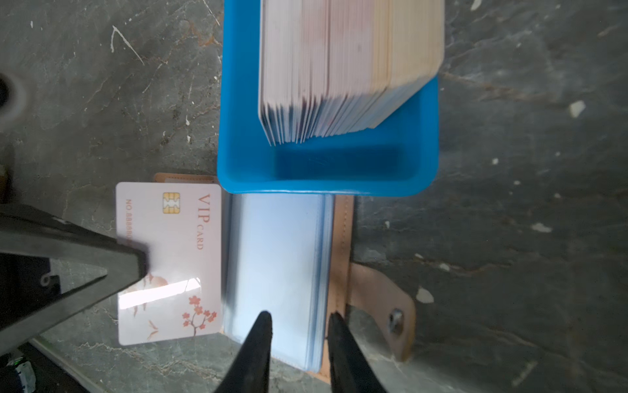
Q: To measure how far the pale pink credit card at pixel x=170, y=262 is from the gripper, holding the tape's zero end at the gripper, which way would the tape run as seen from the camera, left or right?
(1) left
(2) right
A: 1
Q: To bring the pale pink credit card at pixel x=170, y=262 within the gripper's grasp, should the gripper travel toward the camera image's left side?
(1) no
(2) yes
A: 2
